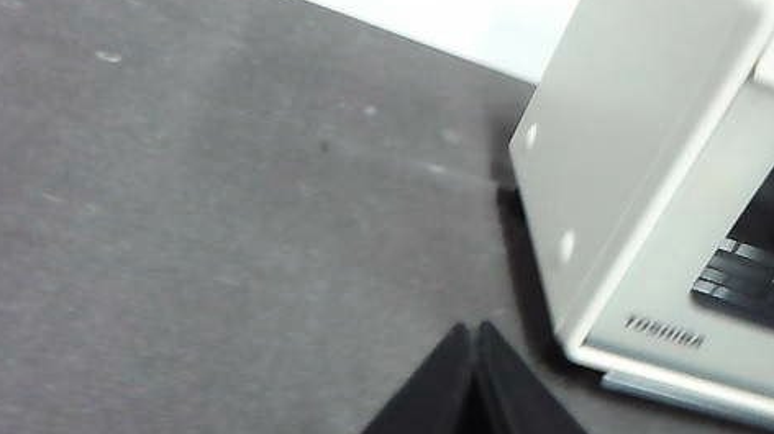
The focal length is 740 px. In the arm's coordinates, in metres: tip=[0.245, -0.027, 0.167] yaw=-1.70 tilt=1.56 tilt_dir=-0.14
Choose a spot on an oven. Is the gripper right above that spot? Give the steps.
Oven: pixel (725, 213)
Going straight down, the gripper lands: below the picture
Error right in the picture ≈ 0.122 m
Error up in the picture ≈ 0.182 m
Picture right, in the arm's axes = (cos(yaw), sin(yaw)) = (cos(-1.70), sin(-1.70)) = (-0.129, -0.992)
Picture up, in the arm's axes = (-sin(yaw), cos(yaw)) = (0.992, -0.129)
Move = error right × picture right + error up × picture up = 0.122 × (-0.129, -0.992) + 0.182 × (0.992, -0.129) = (0.165, -0.145) m
Target = tip + move = (0.245, -0.027) + (0.165, -0.145) = (0.410, -0.172) m
Distance to move = √(0.165² + (-0.145)²) = 0.220 m
Lined up (within 0.02 m)? 0.220 ≥ 0.02, so no
